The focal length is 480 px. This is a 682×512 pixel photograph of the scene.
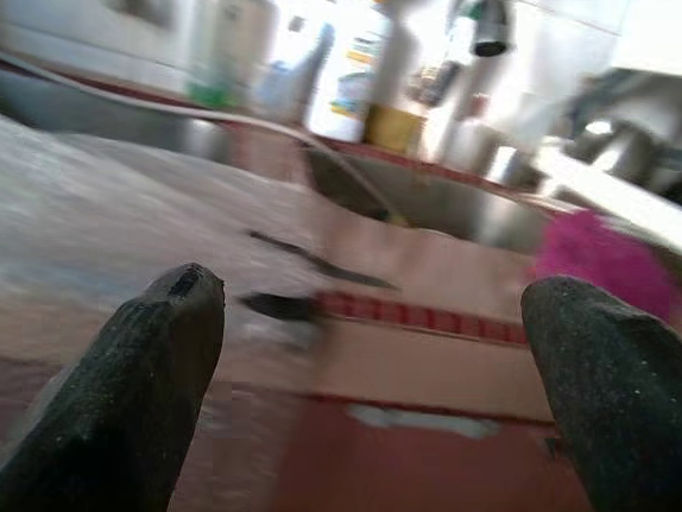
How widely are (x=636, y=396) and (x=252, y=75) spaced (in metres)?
0.78

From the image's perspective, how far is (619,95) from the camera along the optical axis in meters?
0.76

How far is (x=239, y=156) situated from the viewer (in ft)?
1.76

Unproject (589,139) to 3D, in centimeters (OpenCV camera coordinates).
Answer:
(36.7, -17.2, 70.7)

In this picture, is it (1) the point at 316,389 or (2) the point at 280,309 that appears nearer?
(2) the point at 280,309

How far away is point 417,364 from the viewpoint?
322mm

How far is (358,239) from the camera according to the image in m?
0.40

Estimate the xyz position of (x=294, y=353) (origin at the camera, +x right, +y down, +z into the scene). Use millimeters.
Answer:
(-29, 58, 282)

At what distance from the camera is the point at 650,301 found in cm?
38.5

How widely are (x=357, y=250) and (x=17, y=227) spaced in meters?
0.23

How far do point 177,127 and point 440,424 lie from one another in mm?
532

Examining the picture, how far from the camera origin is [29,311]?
239 mm

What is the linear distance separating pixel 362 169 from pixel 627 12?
0.45 m

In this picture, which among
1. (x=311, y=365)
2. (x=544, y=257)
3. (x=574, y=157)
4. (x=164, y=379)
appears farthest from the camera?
(x=574, y=157)

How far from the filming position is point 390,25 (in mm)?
702

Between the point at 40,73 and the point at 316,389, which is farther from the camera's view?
the point at 40,73

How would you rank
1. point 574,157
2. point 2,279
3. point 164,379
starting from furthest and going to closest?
1. point 574,157
2. point 2,279
3. point 164,379

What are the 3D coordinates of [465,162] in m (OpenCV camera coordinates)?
(0.210, -0.160, 0.811)

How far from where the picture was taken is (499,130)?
80.1cm

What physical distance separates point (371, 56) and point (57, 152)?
0.52 meters

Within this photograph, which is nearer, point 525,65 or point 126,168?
point 126,168

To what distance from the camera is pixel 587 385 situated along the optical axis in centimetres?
7.8

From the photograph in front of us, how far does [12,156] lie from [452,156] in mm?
657
